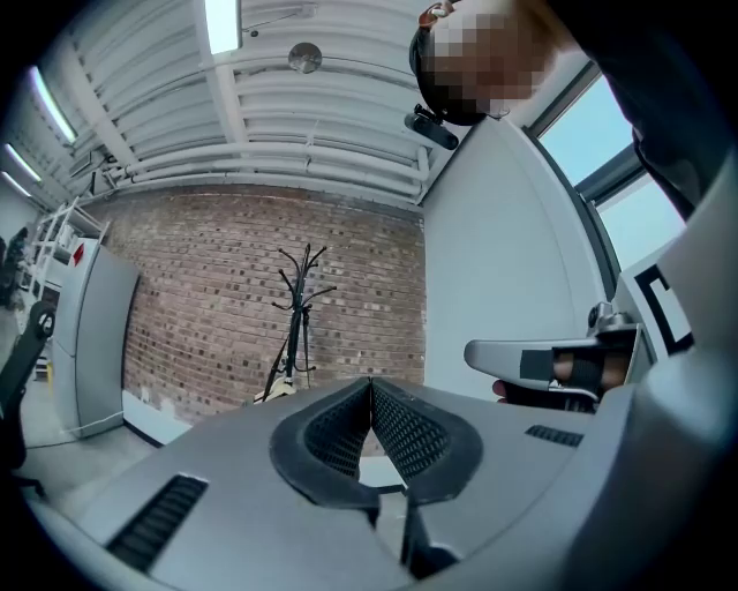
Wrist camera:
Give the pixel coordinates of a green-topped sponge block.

Not in frame.

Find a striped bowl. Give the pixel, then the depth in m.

Not in view.

